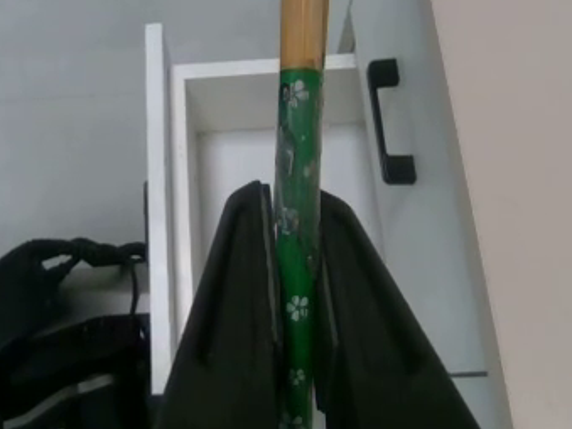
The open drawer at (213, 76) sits 598 millimeters from the camera.
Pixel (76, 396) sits 818 millimeters from the camera.
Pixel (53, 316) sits 808 millimeters from the camera.
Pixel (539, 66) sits 319 millimeters from the camera.
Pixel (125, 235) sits 1132 millimeters from the camera.
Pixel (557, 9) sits 332 millimeters from the camera.
